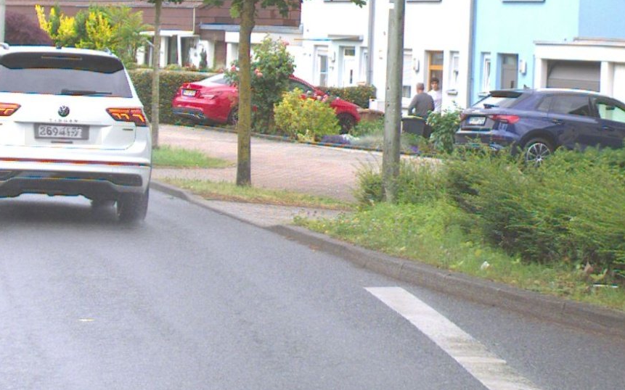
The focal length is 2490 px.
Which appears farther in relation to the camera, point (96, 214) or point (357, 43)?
point (357, 43)

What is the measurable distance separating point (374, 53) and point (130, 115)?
3760cm

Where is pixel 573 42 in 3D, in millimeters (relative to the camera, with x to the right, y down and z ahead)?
(5034, -2926, 47856)

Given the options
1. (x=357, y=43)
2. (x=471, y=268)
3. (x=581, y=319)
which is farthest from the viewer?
(x=357, y=43)

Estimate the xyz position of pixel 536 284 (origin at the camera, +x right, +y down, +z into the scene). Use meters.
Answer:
(1.41, 0.56, 15.70)

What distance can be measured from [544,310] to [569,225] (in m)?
1.27

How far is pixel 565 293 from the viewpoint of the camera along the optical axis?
15269 mm

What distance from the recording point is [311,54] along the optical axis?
62.6m

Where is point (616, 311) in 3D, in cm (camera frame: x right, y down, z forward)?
(173, 66, 1416)

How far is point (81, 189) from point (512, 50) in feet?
101

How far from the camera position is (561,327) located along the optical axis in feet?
47.4

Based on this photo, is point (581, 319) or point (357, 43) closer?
point (581, 319)

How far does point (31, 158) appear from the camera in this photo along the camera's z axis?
73.0 ft

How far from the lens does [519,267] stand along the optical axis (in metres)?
16.6

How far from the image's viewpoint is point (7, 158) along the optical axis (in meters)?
22.3

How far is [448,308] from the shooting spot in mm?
15425

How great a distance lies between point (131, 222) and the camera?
2296 centimetres

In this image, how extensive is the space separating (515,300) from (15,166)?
7.99 meters

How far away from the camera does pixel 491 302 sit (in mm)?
15807

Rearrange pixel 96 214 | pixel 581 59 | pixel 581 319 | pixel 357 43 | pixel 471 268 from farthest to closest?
pixel 357 43 > pixel 581 59 > pixel 96 214 > pixel 471 268 > pixel 581 319

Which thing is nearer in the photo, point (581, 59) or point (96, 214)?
point (96, 214)

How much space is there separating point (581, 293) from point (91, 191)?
8.13 meters

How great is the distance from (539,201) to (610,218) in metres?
1.39
